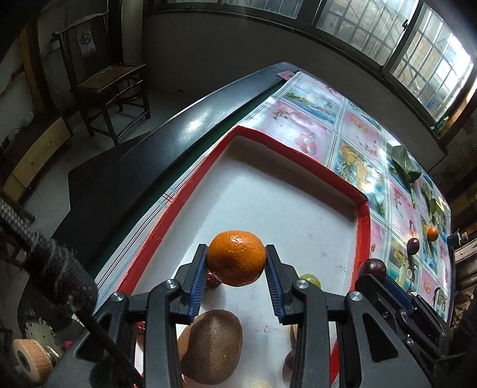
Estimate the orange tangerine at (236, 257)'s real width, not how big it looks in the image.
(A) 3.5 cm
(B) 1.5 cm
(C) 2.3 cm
A
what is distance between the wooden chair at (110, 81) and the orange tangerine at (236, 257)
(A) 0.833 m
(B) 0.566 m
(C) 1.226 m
C
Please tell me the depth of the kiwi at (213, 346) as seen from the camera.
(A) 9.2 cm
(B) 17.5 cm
A
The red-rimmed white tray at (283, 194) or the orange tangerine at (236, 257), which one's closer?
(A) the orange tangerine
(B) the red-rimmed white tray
A
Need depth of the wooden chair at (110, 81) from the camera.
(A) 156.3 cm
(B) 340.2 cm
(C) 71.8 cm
C
